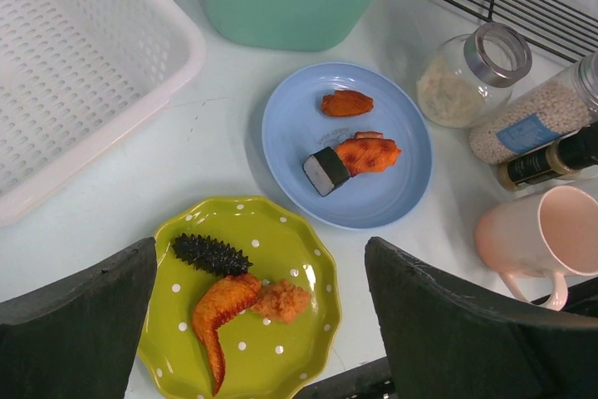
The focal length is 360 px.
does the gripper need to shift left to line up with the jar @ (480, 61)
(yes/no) no
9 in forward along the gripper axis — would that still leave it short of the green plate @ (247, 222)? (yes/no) no
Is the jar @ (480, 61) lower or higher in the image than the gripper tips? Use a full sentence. The jar @ (480, 61) is higher in the image.
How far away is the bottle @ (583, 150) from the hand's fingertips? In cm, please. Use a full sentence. The bottle @ (583, 150) lies roughly 38.9 cm from the fingertips.
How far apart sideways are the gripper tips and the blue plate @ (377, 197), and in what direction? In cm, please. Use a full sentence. The horizontal offset in the image from the tool tip to the blue plate @ (377, 197) is 12.8 cm right.
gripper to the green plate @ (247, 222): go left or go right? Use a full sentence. With the gripper as reference, the green plate @ (247, 222) sits to the left.
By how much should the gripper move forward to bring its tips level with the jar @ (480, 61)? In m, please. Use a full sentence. Moving straight along its axis, the tool tip reaches the level of the jar @ (480, 61) after 0.256 m.
